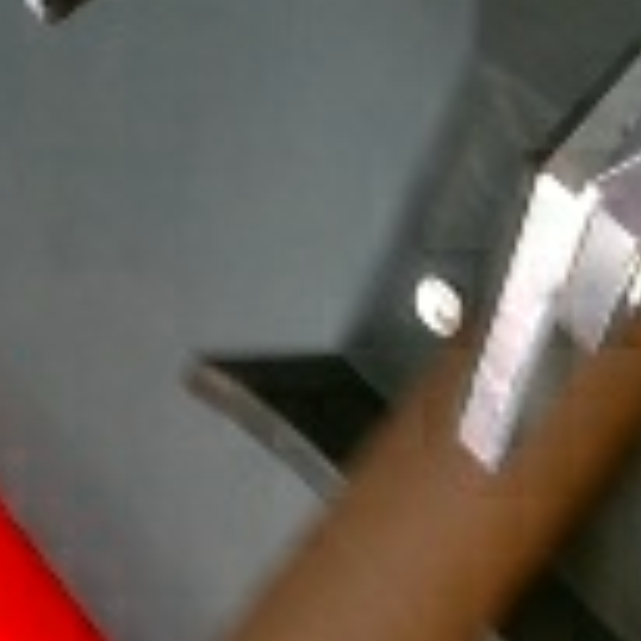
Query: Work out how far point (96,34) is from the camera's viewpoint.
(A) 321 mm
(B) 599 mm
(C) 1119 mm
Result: (A) 321 mm
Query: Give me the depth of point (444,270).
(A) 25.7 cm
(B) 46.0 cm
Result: (A) 25.7 cm
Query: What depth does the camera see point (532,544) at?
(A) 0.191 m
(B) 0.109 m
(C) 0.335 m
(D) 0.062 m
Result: (A) 0.191 m
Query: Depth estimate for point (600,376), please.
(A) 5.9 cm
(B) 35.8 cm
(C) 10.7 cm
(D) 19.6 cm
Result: (D) 19.6 cm
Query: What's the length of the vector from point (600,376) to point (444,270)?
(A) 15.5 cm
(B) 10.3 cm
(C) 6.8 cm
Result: (C) 6.8 cm
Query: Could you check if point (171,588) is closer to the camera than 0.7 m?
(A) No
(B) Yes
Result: (B) Yes
